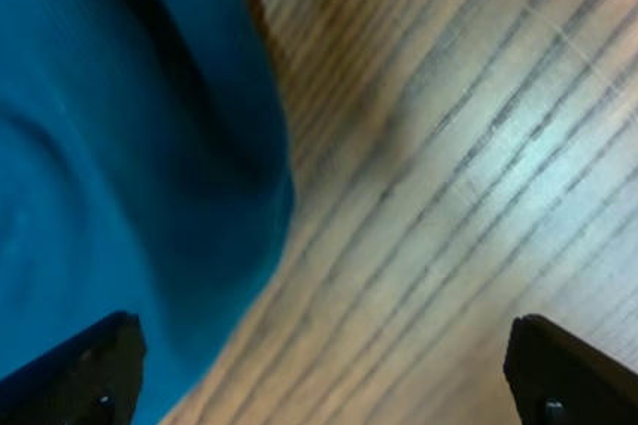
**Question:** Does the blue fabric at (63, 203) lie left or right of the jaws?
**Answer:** left

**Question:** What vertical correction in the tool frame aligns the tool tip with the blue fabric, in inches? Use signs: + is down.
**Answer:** -0.2

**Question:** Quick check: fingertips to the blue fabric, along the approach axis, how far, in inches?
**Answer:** 1.7

